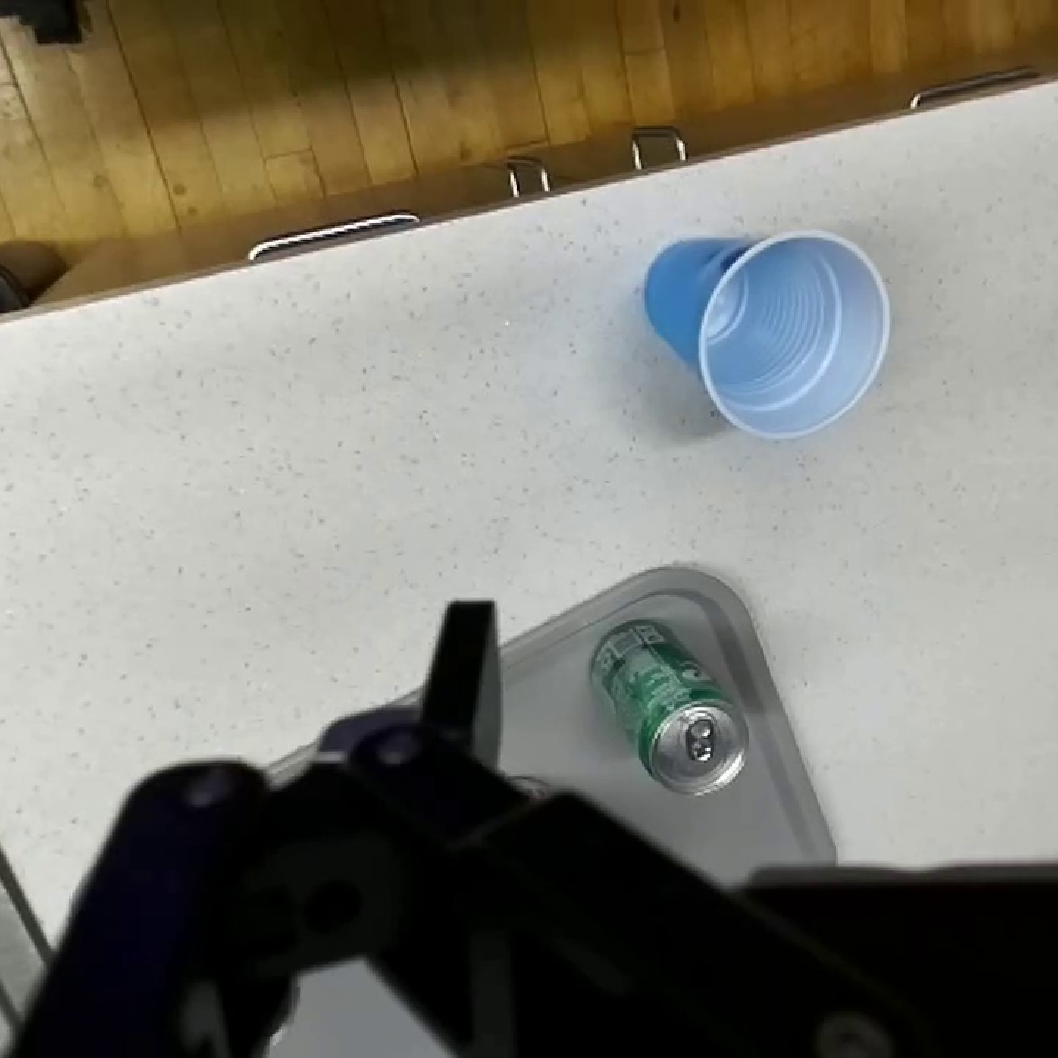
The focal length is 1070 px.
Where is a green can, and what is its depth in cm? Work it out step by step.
Position in the image: (669, 707)
Edge pixels: (625, 735), (713, 680)
Size in pixels = √((713 − 625)² + (735 − 680)²) = 104 px
Real size ≈ 5.4 cm
Distance = focal length × real size ÷ size in pixels = 1070 × 5.4 ÷ 104 = 55.6 cm
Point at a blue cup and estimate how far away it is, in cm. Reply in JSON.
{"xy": [775, 337], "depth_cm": 54.5}
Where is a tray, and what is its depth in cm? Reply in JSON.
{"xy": [763, 689], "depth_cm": 66.2}
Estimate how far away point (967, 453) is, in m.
0.661
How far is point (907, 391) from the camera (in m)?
0.634
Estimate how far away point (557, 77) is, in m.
1.359
